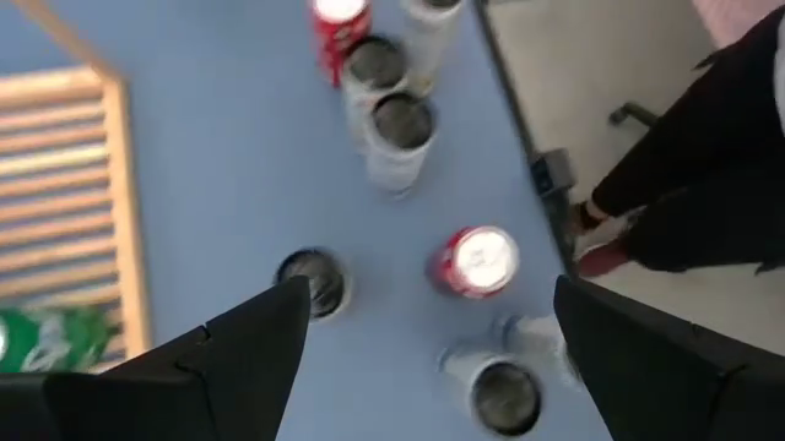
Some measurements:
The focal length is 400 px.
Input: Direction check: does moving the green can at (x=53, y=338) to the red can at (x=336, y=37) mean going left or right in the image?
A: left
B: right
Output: B
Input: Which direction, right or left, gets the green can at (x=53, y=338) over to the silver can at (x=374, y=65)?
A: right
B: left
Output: A
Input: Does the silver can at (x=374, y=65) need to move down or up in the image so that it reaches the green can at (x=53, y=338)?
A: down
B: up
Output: A
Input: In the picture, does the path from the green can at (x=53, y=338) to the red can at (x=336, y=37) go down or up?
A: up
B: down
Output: A
